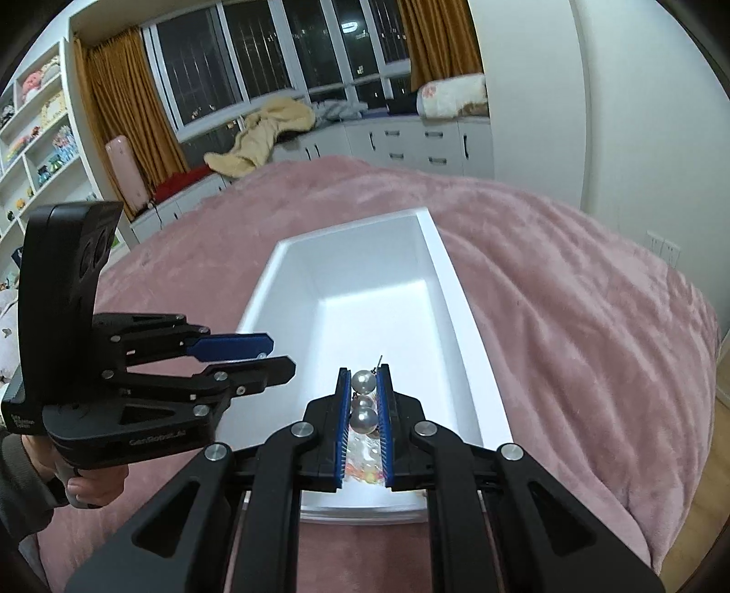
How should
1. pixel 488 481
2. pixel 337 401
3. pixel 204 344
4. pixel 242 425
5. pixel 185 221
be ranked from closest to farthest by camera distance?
pixel 488 481 → pixel 337 401 → pixel 204 344 → pixel 242 425 → pixel 185 221

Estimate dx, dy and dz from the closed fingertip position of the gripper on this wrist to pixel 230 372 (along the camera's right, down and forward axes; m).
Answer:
(-0.071, 0.000, 0.001)

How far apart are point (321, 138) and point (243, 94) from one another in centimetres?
92.2

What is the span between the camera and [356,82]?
2.201m

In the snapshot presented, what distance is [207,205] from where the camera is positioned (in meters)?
1.040

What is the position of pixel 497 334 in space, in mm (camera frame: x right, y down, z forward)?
(131, 31, 255)

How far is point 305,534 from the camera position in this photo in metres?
0.162

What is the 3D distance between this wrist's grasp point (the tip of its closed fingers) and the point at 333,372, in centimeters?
16.7

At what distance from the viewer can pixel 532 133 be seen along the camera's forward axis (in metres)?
0.716

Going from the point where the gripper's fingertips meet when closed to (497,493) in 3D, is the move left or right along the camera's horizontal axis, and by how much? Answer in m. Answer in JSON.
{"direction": "right", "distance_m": 0.034}

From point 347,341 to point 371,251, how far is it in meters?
0.112

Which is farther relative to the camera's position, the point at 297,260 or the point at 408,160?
the point at 408,160

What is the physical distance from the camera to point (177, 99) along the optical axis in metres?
1.425

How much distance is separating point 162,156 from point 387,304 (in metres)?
2.147

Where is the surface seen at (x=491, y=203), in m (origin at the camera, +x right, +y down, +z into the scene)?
(0.219, -0.173, 0.432)

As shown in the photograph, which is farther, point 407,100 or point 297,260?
point 407,100

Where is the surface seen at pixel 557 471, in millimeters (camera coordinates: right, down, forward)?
(138, 122, 138)

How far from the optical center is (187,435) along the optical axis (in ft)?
0.276

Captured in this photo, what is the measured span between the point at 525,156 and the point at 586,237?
69.8 centimetres

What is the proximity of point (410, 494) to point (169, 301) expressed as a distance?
1.786 ft

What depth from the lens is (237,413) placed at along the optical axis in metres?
0.176

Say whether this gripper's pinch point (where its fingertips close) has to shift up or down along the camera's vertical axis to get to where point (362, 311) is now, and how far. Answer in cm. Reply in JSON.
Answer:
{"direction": "up", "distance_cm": 2.6}

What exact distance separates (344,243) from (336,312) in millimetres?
89

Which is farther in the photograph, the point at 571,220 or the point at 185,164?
the point at 185,164

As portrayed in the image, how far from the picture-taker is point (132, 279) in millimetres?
576

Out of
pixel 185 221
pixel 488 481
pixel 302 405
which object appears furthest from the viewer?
pixel 185 221

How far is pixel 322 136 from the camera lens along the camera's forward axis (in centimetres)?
185.4
